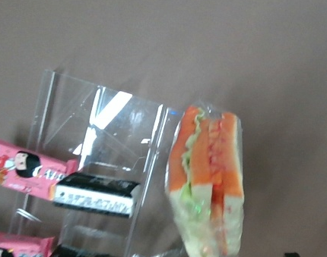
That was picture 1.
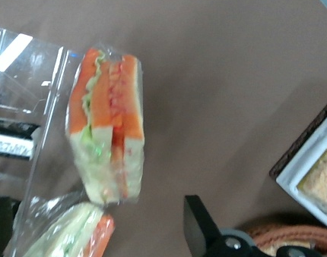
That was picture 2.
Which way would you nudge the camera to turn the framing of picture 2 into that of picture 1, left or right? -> left
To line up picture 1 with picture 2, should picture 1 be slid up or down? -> up
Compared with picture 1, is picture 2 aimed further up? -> no
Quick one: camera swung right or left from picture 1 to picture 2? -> right
